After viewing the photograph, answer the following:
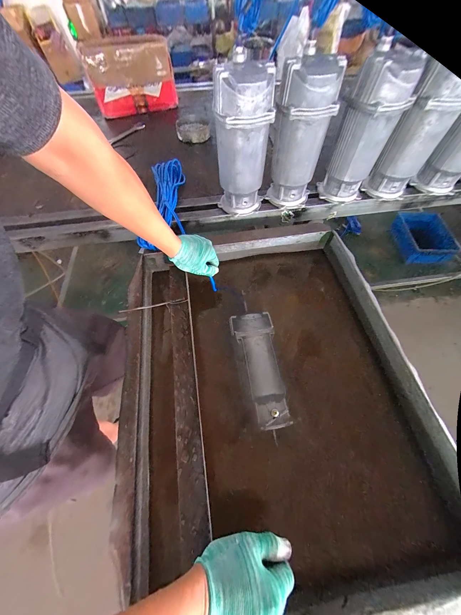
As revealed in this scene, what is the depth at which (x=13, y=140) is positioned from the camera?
21.2cm

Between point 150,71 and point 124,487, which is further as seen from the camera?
point 150,71

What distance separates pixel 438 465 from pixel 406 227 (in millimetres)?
1705

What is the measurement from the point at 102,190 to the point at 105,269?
1.489 meters

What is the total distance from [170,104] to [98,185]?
926 mm

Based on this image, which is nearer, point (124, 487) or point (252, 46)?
point (124, 487)

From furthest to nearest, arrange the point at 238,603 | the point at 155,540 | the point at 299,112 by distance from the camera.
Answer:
the point at 299,112
the point at 155,540
the point at 238,603

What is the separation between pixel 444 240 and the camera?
4.845ft

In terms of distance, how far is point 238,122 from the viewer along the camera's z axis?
44.4 cm

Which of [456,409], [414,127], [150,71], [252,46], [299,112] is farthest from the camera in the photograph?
[456,409]

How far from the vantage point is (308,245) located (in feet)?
2.187

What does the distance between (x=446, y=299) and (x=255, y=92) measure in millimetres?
1711

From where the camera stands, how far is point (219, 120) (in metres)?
0.466

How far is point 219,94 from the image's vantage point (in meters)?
0.440

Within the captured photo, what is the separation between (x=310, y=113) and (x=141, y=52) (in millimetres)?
909

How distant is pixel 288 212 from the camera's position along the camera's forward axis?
2.220ft

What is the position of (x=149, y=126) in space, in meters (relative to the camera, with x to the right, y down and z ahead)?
(-0.361, -0.803, 0.944)

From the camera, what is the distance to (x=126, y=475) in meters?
0.360

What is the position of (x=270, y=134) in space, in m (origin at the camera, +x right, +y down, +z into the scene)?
(0.097, -0.420, 0.518)

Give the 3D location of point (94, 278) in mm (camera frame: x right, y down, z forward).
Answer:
(-981, -213, 1541)

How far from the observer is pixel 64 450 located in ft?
1.295

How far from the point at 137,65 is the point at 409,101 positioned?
105.9cm

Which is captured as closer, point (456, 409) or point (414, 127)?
point (414, 127)
